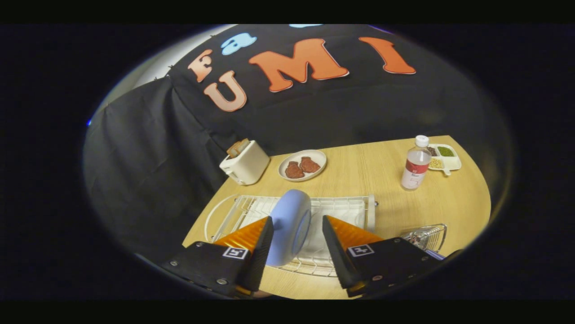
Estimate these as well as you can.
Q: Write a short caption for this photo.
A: A gripper reaches over a wooden table set with a toaster, a plate of food and a bottle.
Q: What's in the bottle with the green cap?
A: The bottle's cap is white, not green.
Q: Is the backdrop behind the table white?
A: No, it's black.
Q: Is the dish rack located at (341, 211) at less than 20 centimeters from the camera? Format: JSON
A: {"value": false}
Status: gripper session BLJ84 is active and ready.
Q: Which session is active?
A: The active session is BLJ84.
